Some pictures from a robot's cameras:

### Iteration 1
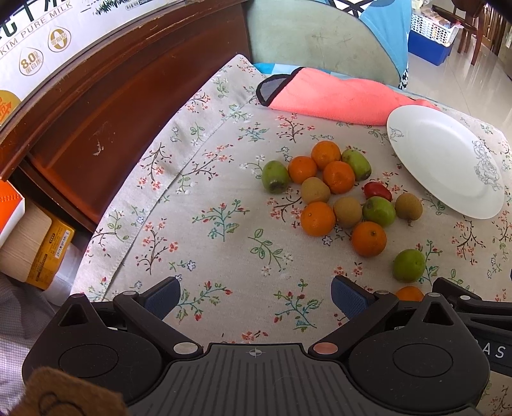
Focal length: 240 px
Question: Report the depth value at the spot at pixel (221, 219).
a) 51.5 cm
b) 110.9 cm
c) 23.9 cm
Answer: c

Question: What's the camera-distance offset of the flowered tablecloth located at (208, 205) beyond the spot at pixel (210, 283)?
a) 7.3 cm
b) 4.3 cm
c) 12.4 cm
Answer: b


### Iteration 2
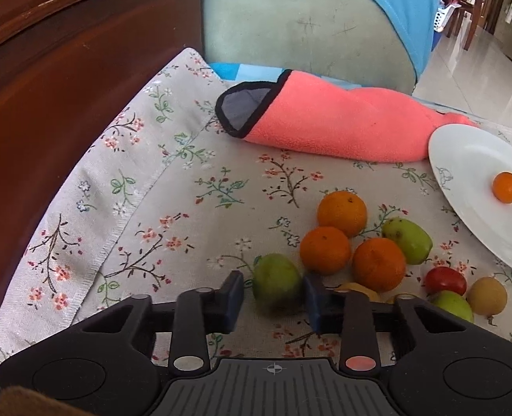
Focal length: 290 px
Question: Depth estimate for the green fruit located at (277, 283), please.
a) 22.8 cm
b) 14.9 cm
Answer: b


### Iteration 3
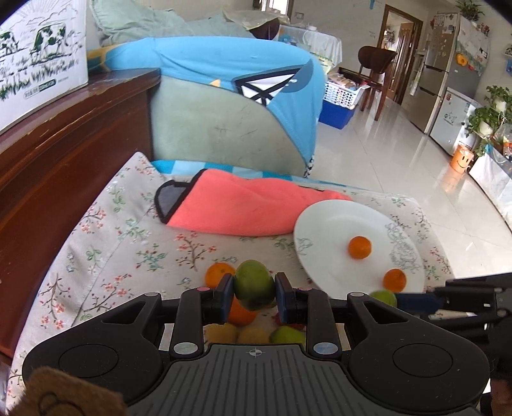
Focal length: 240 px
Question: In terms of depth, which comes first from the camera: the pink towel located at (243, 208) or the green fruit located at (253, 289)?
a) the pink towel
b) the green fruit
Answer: b

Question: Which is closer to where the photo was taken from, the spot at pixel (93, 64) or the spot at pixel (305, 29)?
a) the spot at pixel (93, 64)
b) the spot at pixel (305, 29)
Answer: a


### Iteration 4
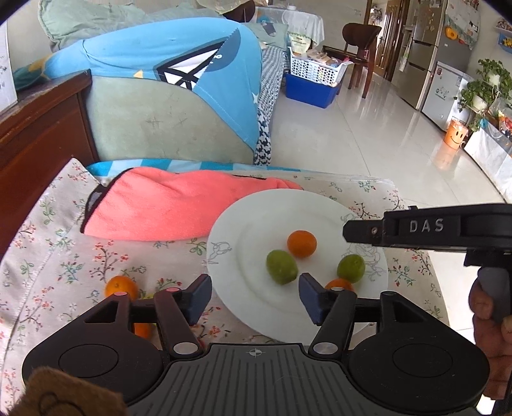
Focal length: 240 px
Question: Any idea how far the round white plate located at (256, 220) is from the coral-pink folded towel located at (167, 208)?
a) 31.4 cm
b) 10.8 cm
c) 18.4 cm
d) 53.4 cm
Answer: b

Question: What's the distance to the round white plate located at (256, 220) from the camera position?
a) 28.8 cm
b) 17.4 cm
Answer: a

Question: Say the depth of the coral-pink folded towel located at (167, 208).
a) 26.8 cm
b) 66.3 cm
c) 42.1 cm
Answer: a

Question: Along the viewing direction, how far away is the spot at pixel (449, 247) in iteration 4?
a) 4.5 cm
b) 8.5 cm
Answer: b

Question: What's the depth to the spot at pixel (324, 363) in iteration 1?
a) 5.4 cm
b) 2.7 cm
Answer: a

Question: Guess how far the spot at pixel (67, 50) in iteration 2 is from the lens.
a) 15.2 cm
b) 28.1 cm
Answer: a

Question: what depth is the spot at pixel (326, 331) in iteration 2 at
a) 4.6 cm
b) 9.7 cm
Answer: b

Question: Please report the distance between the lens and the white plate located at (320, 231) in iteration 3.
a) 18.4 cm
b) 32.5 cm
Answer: b

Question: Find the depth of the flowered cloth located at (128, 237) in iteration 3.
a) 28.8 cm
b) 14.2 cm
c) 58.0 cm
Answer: a

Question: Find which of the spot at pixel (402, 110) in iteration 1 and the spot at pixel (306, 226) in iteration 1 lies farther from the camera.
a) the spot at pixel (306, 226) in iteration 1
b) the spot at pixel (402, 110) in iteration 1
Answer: b

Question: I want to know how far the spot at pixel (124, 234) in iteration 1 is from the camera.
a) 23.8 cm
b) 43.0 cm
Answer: a

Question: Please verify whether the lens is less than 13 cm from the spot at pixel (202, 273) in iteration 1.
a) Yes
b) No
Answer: b

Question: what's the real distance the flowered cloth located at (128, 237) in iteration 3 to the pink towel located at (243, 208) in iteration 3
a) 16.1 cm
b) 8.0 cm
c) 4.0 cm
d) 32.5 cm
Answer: a

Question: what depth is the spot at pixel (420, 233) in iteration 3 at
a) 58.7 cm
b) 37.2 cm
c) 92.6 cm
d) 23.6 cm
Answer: b

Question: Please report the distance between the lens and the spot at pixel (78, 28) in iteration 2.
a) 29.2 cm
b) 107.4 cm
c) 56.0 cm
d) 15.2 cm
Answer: d

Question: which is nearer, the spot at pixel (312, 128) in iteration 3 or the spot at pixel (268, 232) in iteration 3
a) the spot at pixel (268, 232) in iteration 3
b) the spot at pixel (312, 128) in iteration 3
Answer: a

